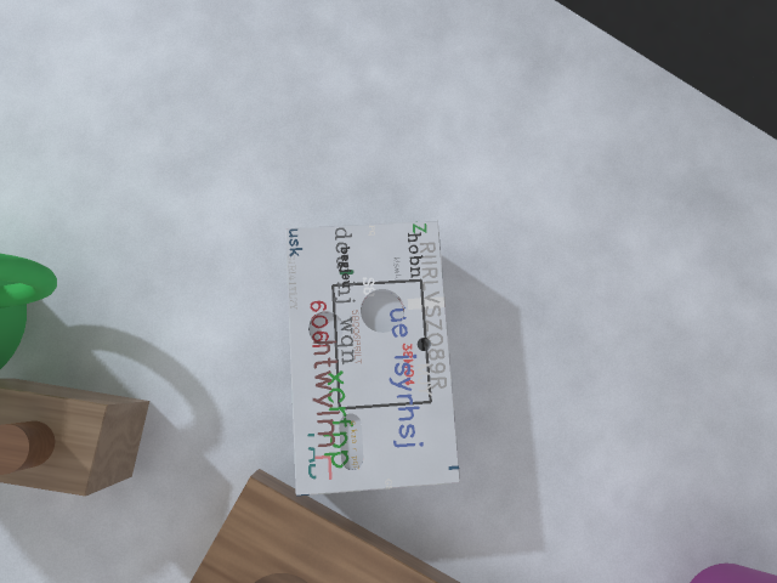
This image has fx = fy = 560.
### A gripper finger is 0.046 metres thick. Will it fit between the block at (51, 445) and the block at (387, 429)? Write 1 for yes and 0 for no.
1

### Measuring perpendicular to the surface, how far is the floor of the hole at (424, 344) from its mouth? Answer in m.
0.011 metres

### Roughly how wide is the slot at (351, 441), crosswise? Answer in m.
0.009 metres

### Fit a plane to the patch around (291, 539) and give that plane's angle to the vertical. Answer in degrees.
90°

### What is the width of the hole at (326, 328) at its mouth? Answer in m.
0.015 metres

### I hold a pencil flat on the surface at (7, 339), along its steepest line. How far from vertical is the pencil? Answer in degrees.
0°

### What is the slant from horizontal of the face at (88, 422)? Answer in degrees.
0°

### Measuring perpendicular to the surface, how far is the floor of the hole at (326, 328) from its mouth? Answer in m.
0.004 metres

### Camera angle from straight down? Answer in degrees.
10°

